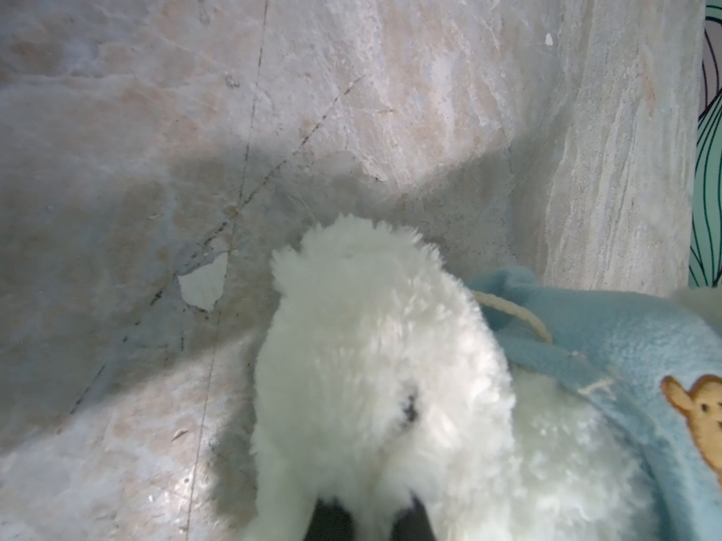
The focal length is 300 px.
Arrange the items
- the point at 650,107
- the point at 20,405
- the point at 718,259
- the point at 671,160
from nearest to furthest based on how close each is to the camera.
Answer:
the point at 20,405
the point at 650,107
the point at 671,160
the point at 718,259

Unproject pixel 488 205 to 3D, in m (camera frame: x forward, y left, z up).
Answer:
(0.188, -0.079, 0.037)

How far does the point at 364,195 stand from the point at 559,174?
170mm

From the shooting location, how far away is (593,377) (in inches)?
3.95

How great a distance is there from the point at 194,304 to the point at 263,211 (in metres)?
0.04

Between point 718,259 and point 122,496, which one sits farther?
point 718,259

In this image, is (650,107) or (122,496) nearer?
(122,496)

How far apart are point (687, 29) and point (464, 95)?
34.9 cm

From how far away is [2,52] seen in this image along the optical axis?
3.24 inches

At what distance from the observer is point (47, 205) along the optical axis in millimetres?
89

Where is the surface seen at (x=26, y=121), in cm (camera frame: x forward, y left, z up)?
(8.6, 9.2, 3.8)

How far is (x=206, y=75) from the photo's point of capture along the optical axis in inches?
4.16

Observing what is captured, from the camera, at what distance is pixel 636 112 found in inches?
10.99

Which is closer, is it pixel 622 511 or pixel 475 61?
pixel 622 511

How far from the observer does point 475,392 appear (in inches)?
3.22

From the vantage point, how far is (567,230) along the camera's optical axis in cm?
23.9

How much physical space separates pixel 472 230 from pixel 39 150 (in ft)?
0.61

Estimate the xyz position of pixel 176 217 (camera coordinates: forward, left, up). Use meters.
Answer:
(0.106, 0.063, 0.017)

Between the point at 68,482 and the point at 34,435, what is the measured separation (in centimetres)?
1.9

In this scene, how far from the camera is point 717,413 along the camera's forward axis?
0.293 feet

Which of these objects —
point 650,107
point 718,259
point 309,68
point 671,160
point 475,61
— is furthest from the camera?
point 718,259

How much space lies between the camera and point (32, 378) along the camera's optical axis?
91mm
